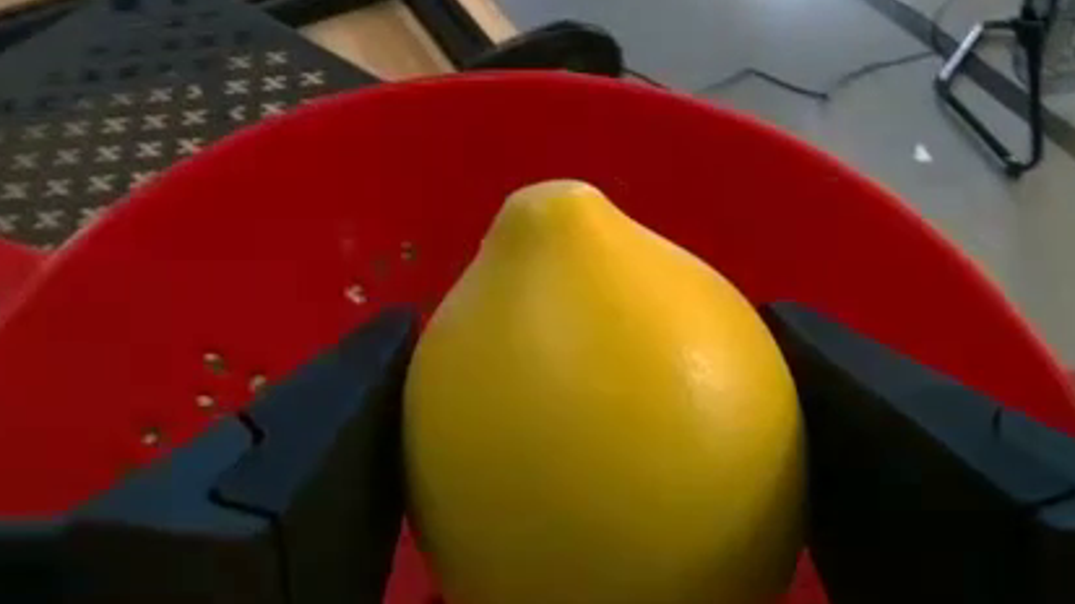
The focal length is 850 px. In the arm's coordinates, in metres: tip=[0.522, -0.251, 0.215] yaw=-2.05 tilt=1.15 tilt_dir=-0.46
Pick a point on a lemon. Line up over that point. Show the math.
Lemon: at (602, 402)
Where the gripper would land: (604, 333)
Error right in the image ≈ -0.002 m
Error up in the image ≈ -0.024 m
Image right, in the arm's axes = (cos(yaw), sin(yaw)) = (cos(-2.05), sin(-2.05)) = (-0.461, -0.887)
Image up, in the arm's axes = (-sin(yaw), cos(yaw)) = (0.887, -0.461)
Move = error right × image right + error up × image up = -0.002 × (-0.461, -0.887) + (-0.024) × (0.887, -0.461) = (-0.020, 0.013) m
Target = tip + move = (0.522, -0.251) + (-0.020, 0.013) = (0.502, -0.238) m
Length of the move = √((-0.020)² + 0.013²) = 0.024 m
Lined up before the move (within 0.02 m)? 0.024 ≥ 0.02, so no
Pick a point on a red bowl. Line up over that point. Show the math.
Red bowl: at (170, 331)
Where the gripper would land: (604, 333)
Error right in the image ≈ -0.070 m
Error up in the image ≈ 0.017 m
Image right, in the arm's axes = (cos(yaw), sin(yaw)) = (cos(-2.05), sin(-2.05)) = (-0.461, -0.887)
Image up, in the arm's axes = (-sin(yaw), cos(yaw)) = (0.887, -0.461)
Move = error right × image right + error up × image up = -0.070 × (-0.461, -0.887) + 0.017 × (0.887, -0.461) = (0.047, 0.054) m
Target = tip + move = (0.522, -0.251) + (0.047, 0.054) = (0.569, -0.197) m
Length of the move = √(0.047² + 0.054²) = 0.072 m
Lined up before the move (within 0.02 m)? 0.072 ≥ 0.02, so no
